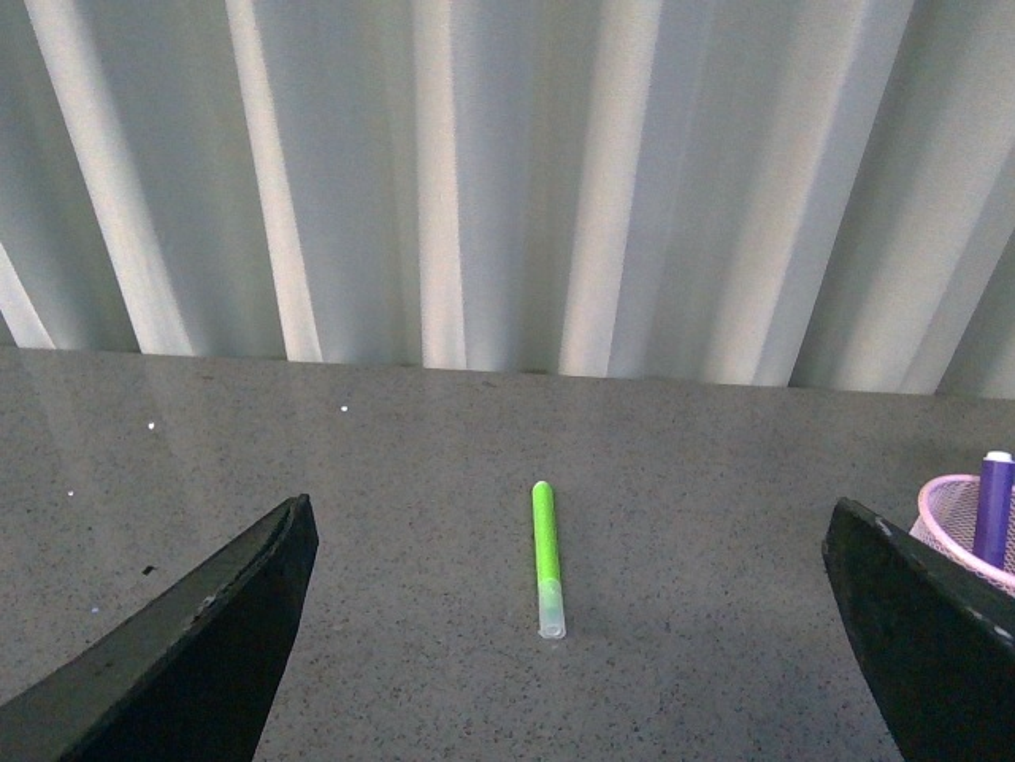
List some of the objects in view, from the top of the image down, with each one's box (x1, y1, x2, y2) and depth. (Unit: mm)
- purple marker: [974, 451, 1015, 570]; 369 mm
- pink basket: [910, 475, 1015, 597]; 392 mm
- green marker: [531, 481, 566, 640]; 430 mm

